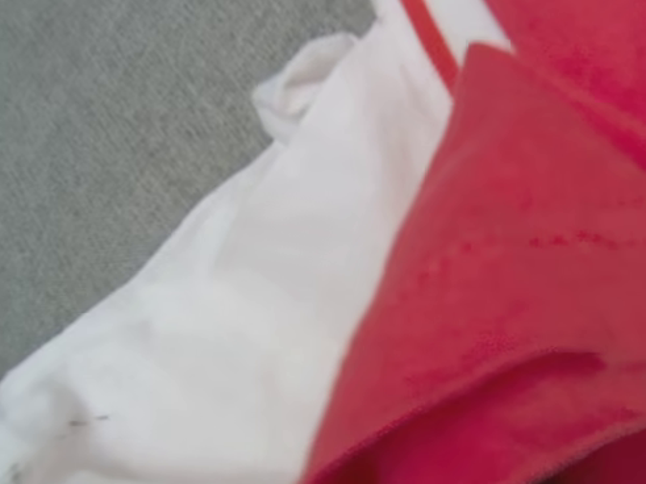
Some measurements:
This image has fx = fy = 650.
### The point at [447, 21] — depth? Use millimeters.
117 mm.

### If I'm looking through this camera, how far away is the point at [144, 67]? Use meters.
0.167 m.

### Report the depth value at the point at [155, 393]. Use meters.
0.135 m.

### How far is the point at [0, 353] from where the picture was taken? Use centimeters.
19.5 cm.

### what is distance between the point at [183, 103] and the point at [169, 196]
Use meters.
0.021 m.

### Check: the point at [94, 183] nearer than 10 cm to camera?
No.

